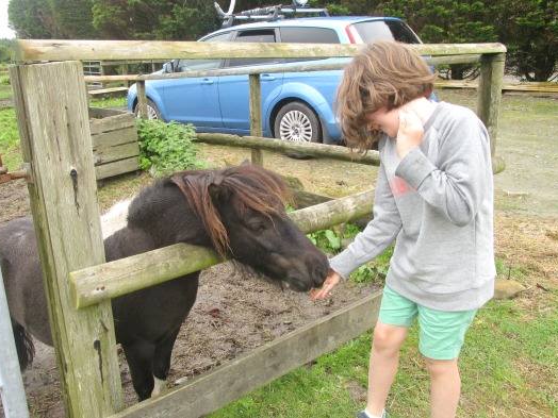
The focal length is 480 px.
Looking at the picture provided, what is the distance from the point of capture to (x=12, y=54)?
1489mm

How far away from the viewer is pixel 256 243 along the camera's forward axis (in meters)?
2.20

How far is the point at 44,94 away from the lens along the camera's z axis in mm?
1497

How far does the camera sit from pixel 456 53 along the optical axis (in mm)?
3527

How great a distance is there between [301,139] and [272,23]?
6.17 ft

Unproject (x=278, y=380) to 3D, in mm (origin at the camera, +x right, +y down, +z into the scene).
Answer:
(-6, 1049, 2972)

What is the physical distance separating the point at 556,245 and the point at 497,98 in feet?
5.02

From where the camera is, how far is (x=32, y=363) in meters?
3.34

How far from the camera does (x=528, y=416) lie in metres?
2.69

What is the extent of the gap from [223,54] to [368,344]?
7.05 ft

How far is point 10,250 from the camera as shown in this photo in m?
2.75

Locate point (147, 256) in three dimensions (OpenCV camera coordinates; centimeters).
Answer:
(-53, 19, 190)

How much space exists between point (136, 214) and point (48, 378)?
5.31 ft

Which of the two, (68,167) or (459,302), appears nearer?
(68,167)

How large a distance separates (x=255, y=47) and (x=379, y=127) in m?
0.74

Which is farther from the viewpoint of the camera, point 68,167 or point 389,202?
point 389,202

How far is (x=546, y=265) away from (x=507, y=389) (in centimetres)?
173

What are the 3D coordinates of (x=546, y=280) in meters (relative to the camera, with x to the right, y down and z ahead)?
(2.13, 0.57, 4.03)

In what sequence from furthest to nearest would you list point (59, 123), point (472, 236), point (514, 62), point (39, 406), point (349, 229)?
point (514, 62) → point (349, 229) → point (39, 406) → point (472, 236) → point (59, 123)

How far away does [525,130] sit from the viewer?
31.9ft

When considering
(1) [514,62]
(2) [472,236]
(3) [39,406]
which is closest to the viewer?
(2) [472,236]

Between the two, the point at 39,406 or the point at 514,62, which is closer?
the point at 39,406

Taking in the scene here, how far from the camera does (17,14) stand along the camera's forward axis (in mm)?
39832
